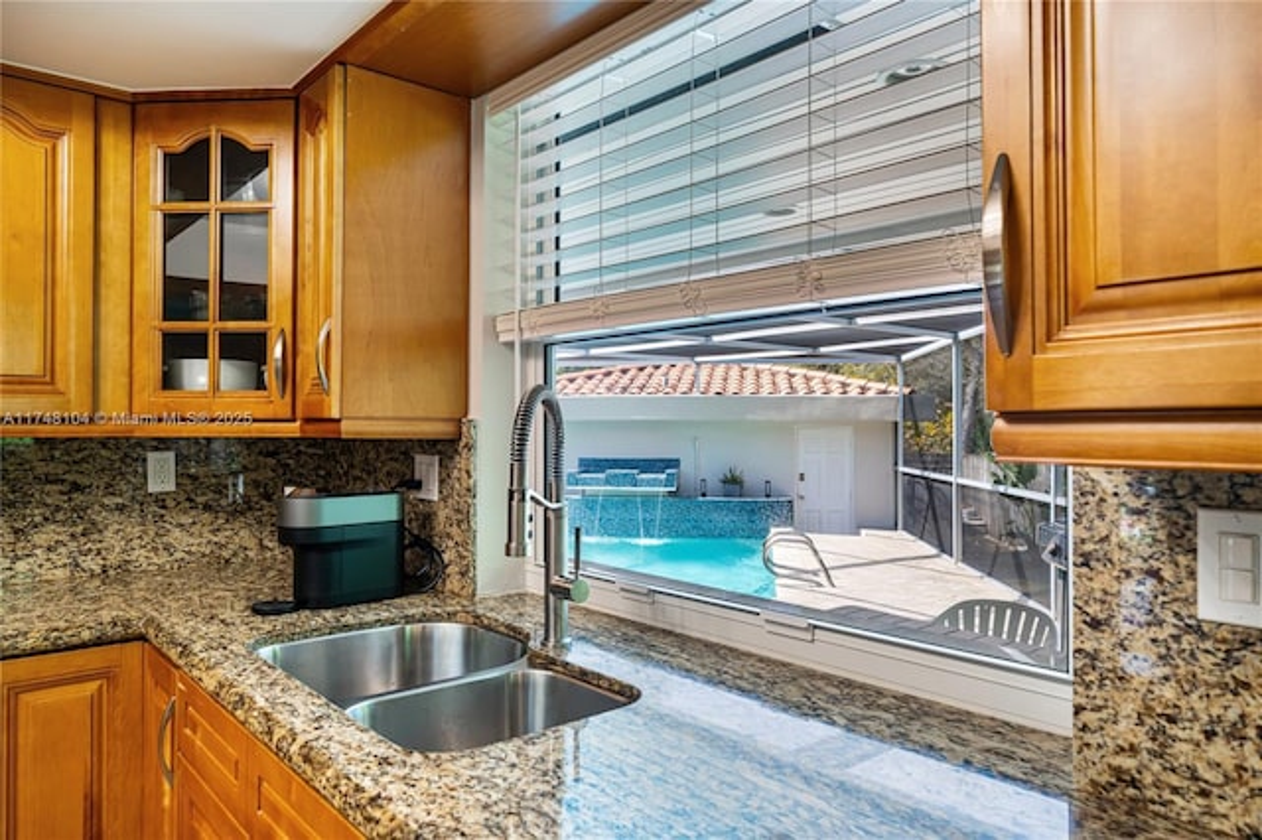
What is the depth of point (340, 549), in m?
1.896
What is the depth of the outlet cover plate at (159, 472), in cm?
243.8
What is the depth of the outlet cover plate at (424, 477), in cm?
220.9
